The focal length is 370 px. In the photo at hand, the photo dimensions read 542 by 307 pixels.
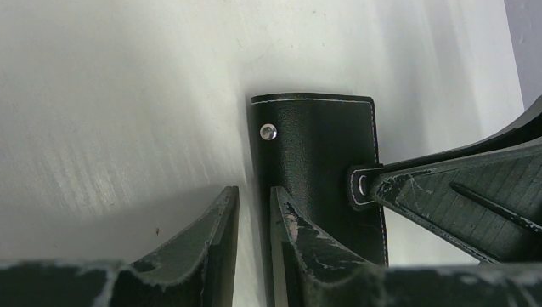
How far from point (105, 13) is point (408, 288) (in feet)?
0.415

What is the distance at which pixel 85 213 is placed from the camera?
0.372 feet

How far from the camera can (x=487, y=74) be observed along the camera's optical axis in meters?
0.371

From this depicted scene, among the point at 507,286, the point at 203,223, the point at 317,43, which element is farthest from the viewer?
the point at 317,43

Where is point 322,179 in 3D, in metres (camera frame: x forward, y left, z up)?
(0.173, -0.024, -0.012)

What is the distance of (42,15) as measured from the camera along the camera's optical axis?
0.108 m

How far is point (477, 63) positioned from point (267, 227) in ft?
0.976

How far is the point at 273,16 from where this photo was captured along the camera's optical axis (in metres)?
0.175

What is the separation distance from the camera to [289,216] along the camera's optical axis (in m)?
0.108

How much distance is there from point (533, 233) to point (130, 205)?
0.167m

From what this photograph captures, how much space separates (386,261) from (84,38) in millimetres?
179

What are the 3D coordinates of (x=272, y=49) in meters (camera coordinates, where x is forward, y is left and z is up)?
(0.173, 0.000, 0.049)

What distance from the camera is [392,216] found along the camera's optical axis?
236 millimetres

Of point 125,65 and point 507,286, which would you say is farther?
point 125,65

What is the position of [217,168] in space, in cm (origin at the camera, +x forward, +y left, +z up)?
(14.8, 2.2, -0.6)

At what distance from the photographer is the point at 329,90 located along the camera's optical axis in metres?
0.200

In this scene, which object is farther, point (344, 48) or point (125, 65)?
point (344, 48)

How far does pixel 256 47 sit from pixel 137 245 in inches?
3.87

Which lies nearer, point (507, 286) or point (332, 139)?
point (507, 286)

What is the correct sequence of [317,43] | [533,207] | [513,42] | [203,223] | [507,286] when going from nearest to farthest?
[507,286]
[203,223]
[533,207]
[317,43]
[513,42]

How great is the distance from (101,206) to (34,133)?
3.0cm

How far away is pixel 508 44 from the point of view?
42.3cm

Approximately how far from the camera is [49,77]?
10.9 centimetres
